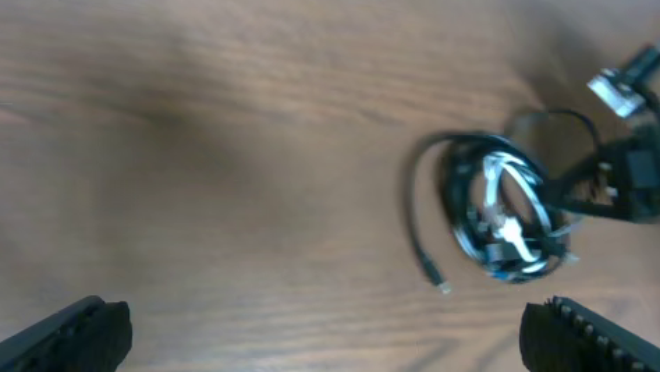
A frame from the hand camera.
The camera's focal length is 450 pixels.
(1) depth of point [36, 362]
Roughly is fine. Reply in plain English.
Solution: The picture puts point [36, 362] at a depth of 7 cm.
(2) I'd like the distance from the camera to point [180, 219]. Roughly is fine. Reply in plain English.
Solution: Measured from the camera, point [180, 219] is 30 cm away.
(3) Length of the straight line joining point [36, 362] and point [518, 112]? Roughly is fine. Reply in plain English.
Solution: The distance from point [36, 362] to point [518, 112] is 46 cm.
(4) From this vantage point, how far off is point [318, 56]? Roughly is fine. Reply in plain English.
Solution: The distance from the camera to point [318, 56] is 38 cm.
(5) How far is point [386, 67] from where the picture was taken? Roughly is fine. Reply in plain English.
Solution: Looking through the camera, point [386, 67] is about 41 cm away.
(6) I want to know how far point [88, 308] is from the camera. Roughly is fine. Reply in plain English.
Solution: Measured from the camera, point [88, 308] is 9 cm away.
